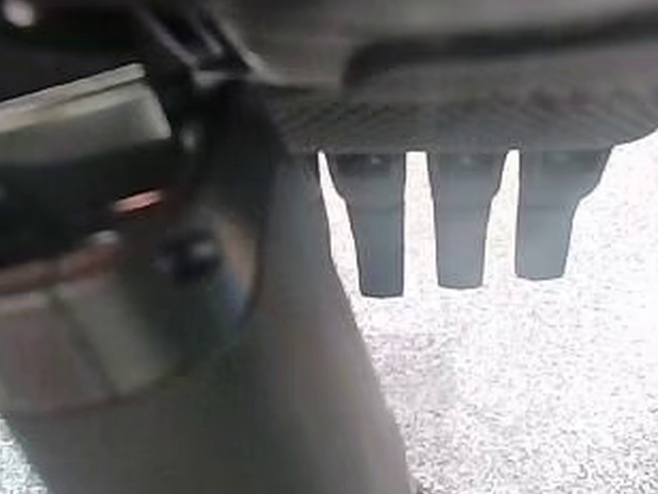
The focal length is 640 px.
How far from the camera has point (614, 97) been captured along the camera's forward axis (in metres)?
0.062

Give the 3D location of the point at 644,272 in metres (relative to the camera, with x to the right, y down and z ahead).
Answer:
(0.301, 0.023, 0.586)

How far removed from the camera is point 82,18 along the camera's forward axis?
58 mm

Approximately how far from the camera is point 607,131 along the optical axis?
0.070 metres

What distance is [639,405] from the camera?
0.548 metres

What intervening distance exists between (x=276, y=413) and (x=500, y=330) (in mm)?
554

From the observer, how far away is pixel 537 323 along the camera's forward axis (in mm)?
585

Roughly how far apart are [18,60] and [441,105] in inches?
1.47

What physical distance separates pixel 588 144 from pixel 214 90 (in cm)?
4.2

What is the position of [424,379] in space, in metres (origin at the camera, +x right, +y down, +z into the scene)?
(0.089, 0.123, 0.586)

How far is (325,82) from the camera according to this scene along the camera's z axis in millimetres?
61

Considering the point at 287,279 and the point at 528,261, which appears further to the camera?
the point at 528,261

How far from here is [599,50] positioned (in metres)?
0.054

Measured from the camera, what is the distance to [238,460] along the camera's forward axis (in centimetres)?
6.4

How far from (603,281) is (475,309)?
0.125 metres

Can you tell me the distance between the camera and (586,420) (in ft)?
1.808

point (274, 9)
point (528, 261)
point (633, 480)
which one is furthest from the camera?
point (633, 480)

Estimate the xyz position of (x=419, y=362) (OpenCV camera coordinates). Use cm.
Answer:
(8.6, 10.8, 59.1)

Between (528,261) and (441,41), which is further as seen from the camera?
(528,261)

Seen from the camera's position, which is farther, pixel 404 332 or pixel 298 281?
pixel 404 332

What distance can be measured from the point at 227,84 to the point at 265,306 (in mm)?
21

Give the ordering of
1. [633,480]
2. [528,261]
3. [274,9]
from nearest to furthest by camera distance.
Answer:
[274,9]
[528,261]
[633,480]

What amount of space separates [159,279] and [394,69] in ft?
0.088
